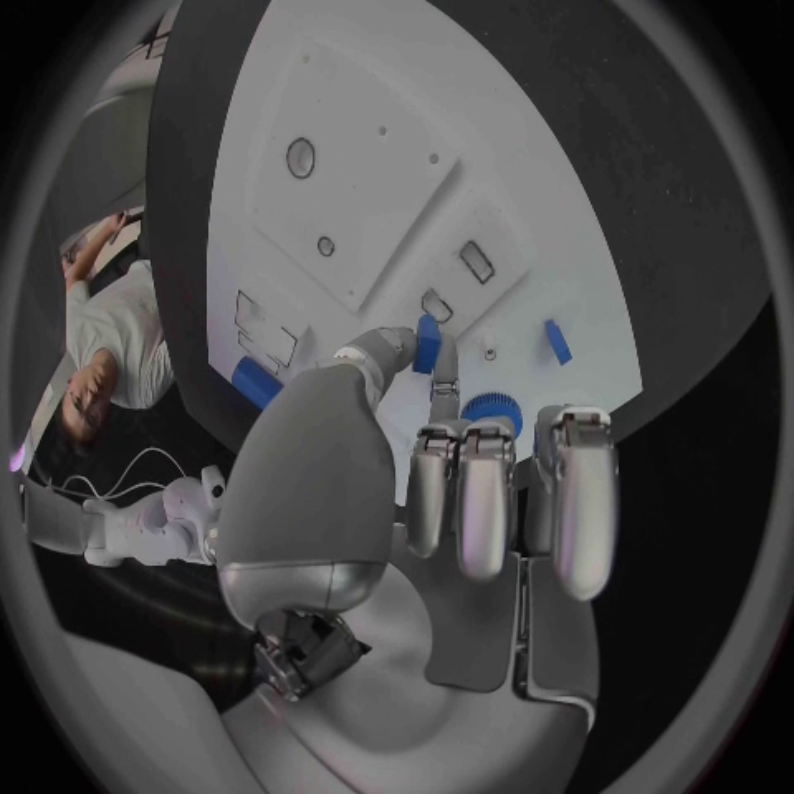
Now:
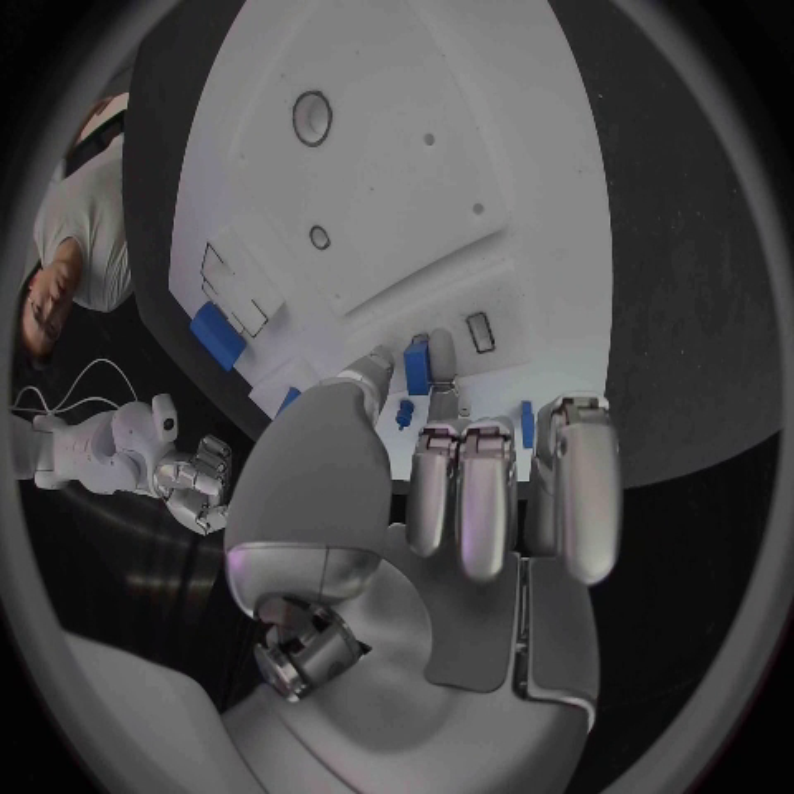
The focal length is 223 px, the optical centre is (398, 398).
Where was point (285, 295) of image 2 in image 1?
[308, 316]
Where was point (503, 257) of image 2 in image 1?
[470, 188]
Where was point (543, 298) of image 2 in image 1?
[517, 205]
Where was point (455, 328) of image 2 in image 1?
[454, 269]
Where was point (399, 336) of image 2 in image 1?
[410, 304]
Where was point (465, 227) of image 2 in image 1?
[429, 177]
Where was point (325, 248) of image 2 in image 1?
[331, 254]
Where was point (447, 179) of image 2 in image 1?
[404, 150]
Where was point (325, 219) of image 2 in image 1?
[327, 229]
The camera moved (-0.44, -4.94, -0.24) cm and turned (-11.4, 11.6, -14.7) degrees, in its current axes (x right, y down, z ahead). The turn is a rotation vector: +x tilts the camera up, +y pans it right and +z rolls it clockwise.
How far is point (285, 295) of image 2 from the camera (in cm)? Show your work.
Match in image 1: (308, 316)
Lens distortion: too large to triangulate
Depth by eye: about 15.4 cm
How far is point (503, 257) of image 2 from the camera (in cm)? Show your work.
Match in image 1: (470, 188)
Lens distortion: too large to triangulate
Depth by eye: about 9.5 cm
